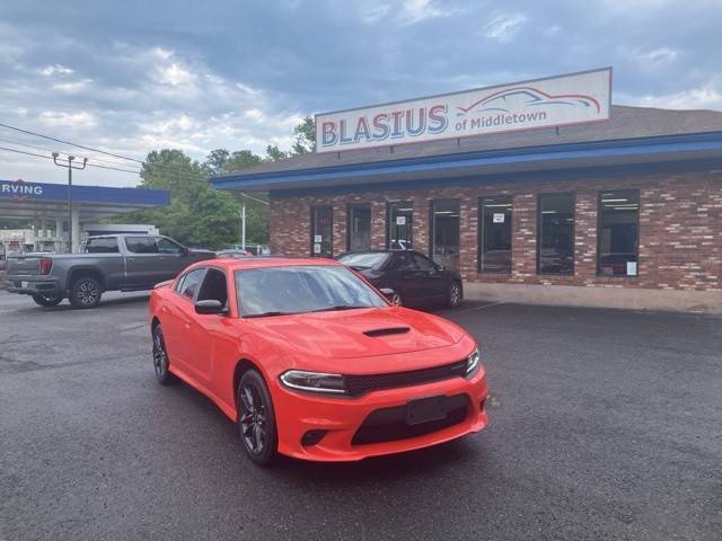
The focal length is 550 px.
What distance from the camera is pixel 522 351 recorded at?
770cm

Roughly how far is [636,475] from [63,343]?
8089 mm

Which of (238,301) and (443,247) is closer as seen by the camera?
(238,301)

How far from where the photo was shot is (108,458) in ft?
13.2

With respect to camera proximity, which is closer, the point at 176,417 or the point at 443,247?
the point at 176,417

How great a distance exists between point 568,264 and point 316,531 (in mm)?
12093

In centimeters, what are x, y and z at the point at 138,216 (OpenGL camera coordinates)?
(-2712, 652, -6669)

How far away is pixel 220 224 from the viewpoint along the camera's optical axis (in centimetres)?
5288

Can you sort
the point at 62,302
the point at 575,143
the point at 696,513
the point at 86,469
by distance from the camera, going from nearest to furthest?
1. the point at 696,513
2. the point at 86,469
3. the point at 575,143
4. the point at 62,302

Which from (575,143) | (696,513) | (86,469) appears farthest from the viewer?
(575,143)

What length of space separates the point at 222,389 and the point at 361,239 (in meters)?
13.0

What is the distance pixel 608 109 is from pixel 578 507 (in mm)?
11334

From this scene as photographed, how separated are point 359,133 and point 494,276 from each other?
5728 mm

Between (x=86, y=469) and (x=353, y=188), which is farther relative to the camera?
(x=353, y=188)

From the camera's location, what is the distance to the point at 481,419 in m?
3.86

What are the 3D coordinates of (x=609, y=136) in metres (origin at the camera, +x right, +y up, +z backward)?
(5.50, 2.96, -12.12)

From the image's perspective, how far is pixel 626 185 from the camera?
12.8 m

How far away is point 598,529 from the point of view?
2.99 metres

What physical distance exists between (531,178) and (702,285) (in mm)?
4567

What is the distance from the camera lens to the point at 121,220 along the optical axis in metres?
69.9

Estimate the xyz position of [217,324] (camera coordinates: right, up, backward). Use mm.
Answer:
(-1202, -448, -4578)

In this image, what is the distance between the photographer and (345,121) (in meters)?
16.3

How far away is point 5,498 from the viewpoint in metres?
3.40
